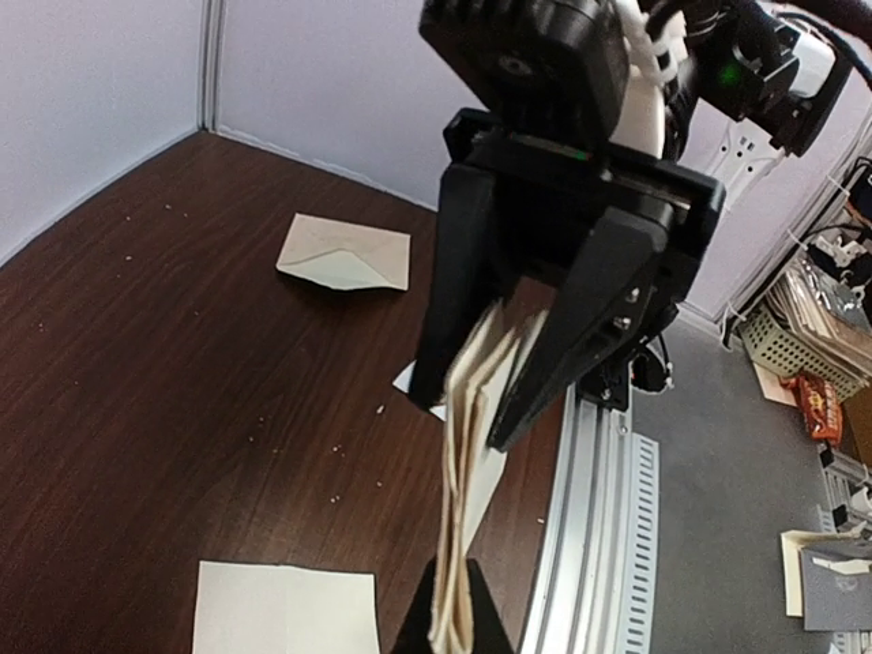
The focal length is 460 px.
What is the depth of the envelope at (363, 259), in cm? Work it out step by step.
Real size ≈ 16.1 cm
Endpoints: (283, 245), (408, 268)
Size in the image = √((408 - 283)² + (268 - 245)²) = 127 px
Distance = focal length × real size / size in the image = 460 × 16.1 / 127 = 58.3 cm
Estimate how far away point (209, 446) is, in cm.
35.2
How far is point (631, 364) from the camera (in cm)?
57.3
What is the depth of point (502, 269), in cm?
16.3
